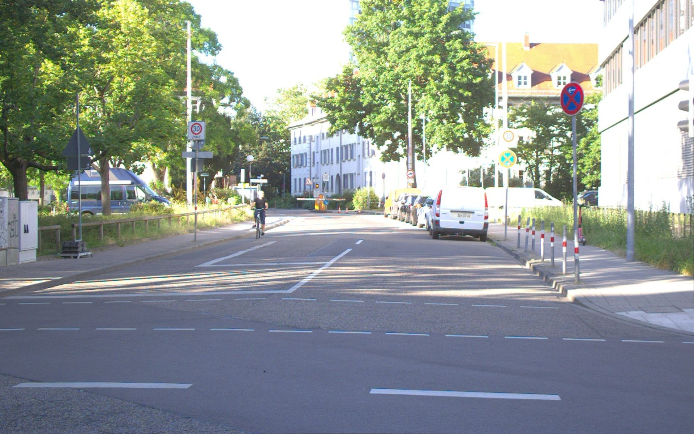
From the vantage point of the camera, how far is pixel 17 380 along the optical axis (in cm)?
1069

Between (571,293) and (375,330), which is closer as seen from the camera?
(375,330)

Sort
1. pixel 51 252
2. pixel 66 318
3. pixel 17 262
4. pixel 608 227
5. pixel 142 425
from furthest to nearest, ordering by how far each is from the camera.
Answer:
pixel 608 227
pixel 51 252
pixel 17 262
pixel 66 318
pixel 142 425

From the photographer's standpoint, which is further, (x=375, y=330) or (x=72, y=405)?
(x=375, y=330)

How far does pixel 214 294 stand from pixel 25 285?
13.4 feet

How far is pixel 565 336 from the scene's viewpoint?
14.4 metres

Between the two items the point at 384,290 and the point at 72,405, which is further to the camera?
the point at 384,290

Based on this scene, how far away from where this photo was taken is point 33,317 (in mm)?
16465

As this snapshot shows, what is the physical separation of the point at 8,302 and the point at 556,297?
8759 millimetres

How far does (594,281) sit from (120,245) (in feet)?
56.2

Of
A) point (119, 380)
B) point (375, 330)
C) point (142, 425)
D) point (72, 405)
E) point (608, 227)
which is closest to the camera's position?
point (142, 425)

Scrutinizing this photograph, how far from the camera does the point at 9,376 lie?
1091 centimetres

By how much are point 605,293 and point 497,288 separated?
2332 millimetres

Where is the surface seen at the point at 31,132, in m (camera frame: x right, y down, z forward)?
(-8.98, -2.27, 35.50)

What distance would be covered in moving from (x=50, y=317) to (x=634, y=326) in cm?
767

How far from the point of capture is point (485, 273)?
999 inches

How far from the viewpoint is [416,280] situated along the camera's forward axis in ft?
74.8

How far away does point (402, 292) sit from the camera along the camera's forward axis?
20261 millimetres

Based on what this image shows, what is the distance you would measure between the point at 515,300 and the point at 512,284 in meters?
3.23

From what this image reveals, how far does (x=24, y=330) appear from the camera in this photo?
14710mm

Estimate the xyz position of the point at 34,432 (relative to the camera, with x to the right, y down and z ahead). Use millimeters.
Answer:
(-2052, 1441, 8195)

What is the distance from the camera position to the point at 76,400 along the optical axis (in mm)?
9405

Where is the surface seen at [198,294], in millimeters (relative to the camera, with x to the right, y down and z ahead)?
(-2346, 1307, 19909)
